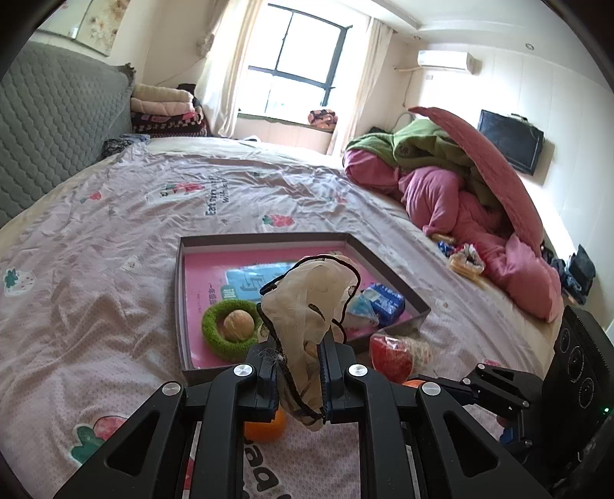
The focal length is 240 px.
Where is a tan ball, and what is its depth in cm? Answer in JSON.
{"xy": [237, 323], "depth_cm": 21.3}
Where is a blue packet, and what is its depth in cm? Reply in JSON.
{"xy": [387, 302], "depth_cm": 28.5}
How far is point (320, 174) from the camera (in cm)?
91.3
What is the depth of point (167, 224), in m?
0.38
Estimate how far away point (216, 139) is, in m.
1.39
